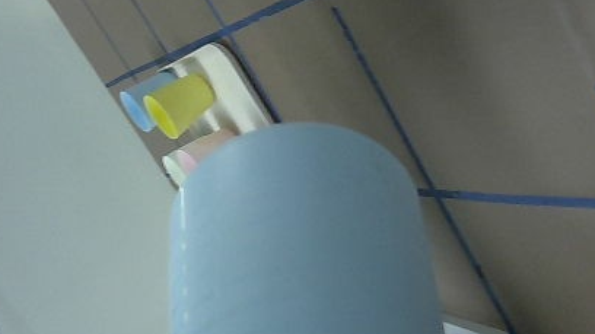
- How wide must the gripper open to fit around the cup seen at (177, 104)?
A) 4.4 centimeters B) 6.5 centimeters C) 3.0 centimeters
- B) 6.5 centimeters
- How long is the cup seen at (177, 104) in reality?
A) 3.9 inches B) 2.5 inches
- A) 3.9 inches
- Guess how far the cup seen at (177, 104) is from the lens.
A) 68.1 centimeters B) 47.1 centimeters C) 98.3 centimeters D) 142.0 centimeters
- C) 98.3 centimeters
